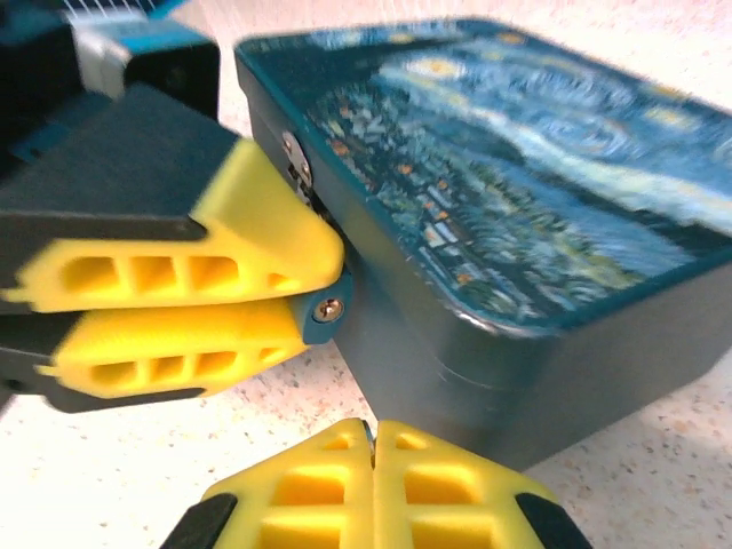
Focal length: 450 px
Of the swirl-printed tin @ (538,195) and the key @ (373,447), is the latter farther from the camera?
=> No.
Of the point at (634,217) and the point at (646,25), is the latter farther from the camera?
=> Yes.
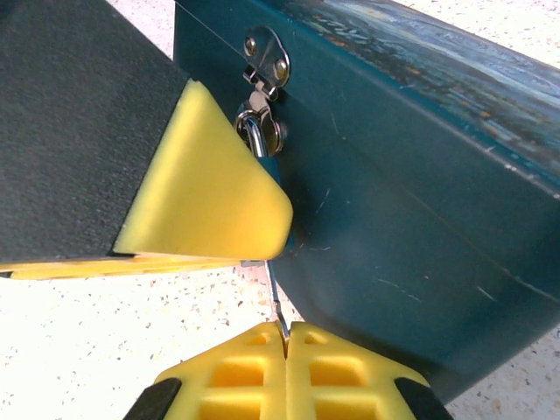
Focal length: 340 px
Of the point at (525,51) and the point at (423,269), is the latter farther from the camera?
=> No.
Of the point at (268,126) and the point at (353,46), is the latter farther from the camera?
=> No.
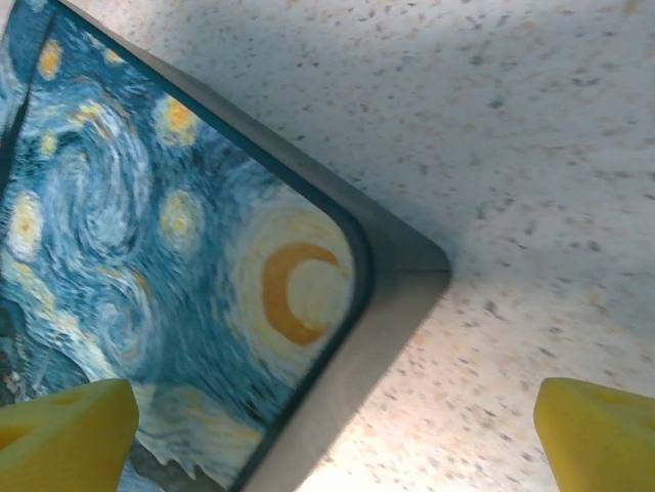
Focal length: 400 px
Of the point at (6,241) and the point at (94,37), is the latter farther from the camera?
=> No.
